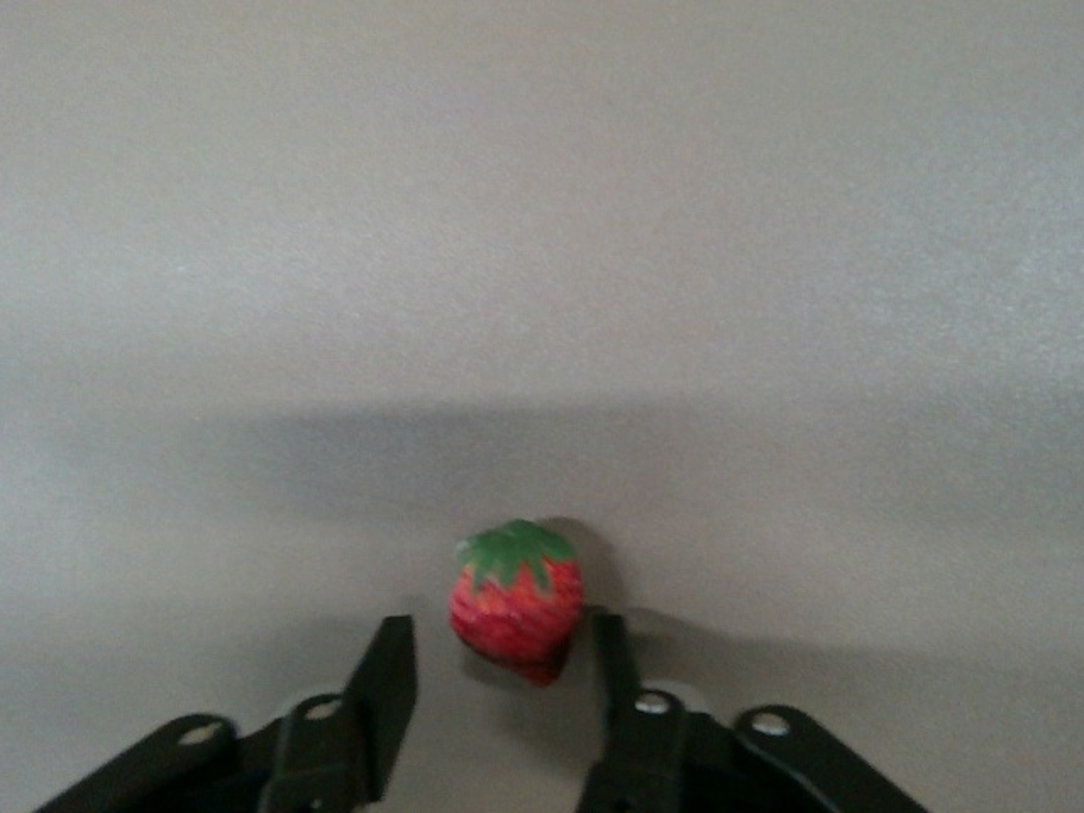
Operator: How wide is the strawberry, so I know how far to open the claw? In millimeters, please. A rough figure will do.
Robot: 29 millimeters.
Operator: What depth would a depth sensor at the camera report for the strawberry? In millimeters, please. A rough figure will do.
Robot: 144 millimeters.
